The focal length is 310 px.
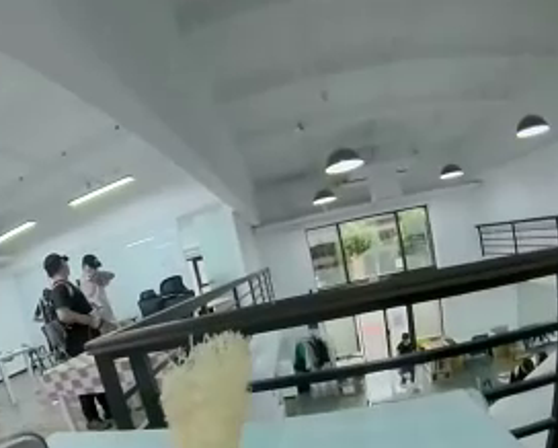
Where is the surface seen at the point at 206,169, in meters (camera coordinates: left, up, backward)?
(0.682, 0.537, -2.987)

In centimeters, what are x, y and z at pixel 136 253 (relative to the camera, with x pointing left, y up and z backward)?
(236.6, -41.9, -482.2)

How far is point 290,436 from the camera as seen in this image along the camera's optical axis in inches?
22.44

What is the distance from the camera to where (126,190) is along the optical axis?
504.3cm

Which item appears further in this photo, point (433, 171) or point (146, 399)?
point (433, 171)

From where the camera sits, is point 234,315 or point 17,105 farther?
point 17,105

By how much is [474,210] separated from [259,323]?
649.1 cm

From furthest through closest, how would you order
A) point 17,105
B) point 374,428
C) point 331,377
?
point 17,105
point 331,377
point 374,428

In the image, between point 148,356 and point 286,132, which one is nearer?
point 148,356

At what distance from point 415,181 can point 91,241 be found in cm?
618.0

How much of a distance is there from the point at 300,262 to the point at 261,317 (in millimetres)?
4973

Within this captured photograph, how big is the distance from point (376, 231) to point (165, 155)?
4.517 m

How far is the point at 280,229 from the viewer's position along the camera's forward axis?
19.428 feet

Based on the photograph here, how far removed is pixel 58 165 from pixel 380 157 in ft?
18.084

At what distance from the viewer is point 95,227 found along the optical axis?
16.105 ft

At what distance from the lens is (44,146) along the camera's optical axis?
134.72 inches

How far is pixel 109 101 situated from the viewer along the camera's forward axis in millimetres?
1496

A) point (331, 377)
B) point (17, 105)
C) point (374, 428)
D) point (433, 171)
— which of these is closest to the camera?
point (374, 428)

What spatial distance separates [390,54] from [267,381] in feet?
14.100

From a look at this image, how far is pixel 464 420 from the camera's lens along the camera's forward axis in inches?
19.99

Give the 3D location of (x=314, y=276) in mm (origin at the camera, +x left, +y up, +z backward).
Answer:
(-673, -941, -5706)

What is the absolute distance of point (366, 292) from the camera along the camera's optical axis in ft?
2.744

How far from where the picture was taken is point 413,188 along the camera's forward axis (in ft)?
20.563
